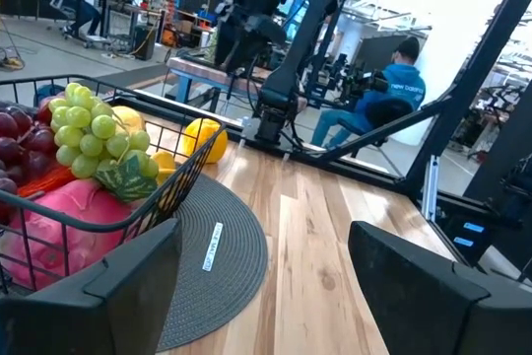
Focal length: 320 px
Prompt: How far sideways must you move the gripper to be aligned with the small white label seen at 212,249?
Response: Left 49 mm.

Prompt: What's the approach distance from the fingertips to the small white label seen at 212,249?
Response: Roughly 237 mm.

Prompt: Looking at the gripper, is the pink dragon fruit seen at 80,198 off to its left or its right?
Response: Left.

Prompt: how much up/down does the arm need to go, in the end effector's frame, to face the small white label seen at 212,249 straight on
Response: Down 155 mm.

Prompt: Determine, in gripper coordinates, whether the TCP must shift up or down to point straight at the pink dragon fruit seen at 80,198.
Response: Down.

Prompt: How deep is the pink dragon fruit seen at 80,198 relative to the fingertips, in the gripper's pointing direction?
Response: Roughly 131 mm.

